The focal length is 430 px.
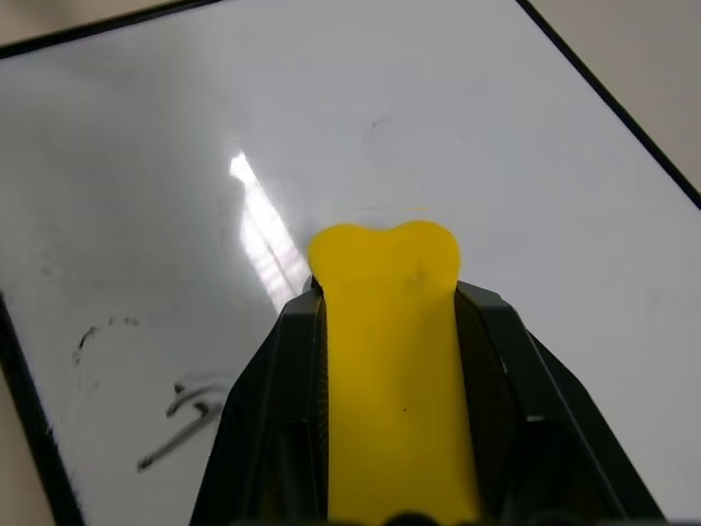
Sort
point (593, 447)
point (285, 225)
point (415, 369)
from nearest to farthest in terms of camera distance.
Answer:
point (593, 447) < point (415, 369) < point (285, 225)

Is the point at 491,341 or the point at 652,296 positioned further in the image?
the point at 652,296

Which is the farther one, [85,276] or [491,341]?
[85,276]

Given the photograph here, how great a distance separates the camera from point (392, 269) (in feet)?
0.32

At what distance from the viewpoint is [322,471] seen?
65 mm

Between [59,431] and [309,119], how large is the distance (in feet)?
0.34

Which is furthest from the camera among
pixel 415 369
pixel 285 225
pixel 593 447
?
pixel 285 225

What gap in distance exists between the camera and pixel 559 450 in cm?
6.2

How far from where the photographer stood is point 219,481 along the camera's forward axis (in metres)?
0.06

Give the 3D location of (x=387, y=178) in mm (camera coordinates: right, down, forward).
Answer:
(13, -26, 131)

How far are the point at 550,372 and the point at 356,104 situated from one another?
4.02 inches

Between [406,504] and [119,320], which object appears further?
[119,320]

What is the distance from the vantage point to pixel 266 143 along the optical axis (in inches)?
5.05

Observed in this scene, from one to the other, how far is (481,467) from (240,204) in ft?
0.29

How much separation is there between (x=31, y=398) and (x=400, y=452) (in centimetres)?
8.3

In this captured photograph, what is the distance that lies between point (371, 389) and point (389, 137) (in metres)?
0.08

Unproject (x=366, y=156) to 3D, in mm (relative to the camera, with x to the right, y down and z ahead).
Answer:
(7, -33, 132)

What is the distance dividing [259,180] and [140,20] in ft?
0.22

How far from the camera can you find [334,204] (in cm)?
12.5

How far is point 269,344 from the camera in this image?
0.247 ft

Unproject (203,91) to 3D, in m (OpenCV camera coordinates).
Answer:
(-0.043, -0.052, 0.131)

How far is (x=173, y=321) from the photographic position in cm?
10.8

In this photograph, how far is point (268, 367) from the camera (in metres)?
0.07
